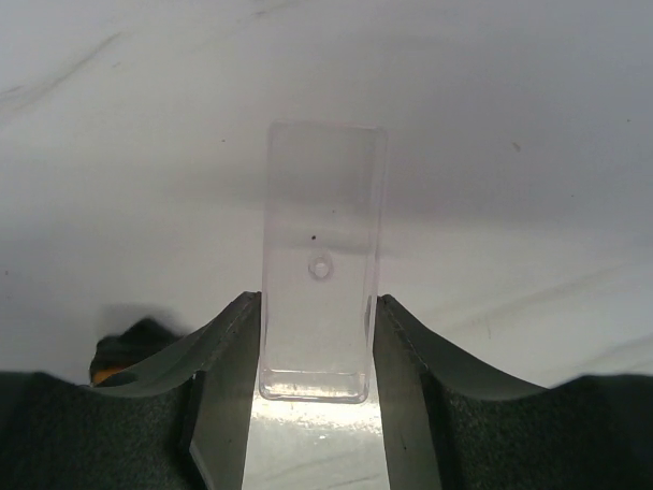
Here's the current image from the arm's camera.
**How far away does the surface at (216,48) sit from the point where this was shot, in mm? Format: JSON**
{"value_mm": 202}

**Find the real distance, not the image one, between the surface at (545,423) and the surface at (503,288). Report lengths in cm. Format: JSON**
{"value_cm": 18.0}

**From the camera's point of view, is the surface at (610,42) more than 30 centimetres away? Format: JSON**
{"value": false}

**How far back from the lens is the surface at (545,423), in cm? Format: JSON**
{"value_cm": 4.4}

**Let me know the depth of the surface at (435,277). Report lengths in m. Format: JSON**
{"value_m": 0.213}

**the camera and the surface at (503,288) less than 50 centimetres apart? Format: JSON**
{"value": true}

